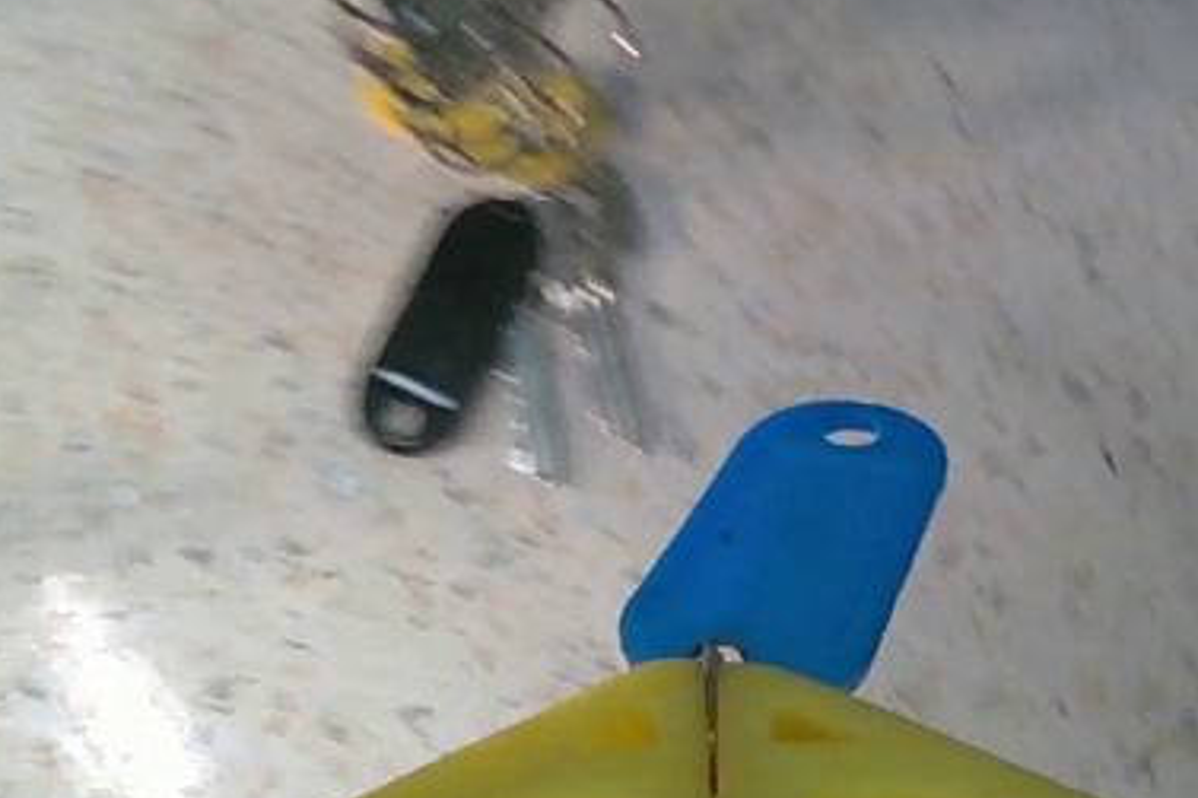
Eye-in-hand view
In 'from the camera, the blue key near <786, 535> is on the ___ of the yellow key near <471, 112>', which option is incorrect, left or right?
left
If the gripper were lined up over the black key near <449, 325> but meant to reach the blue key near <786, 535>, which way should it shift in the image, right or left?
right
